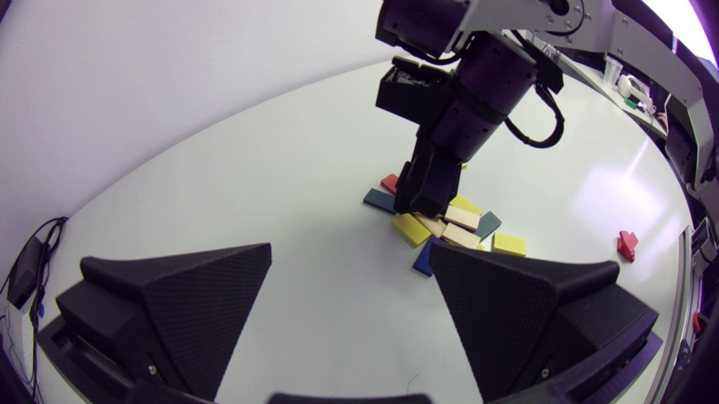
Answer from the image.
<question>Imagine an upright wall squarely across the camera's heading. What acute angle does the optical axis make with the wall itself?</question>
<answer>40°</answer>
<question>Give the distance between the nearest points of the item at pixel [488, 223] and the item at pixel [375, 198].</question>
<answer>9.5 centimetres</answer>
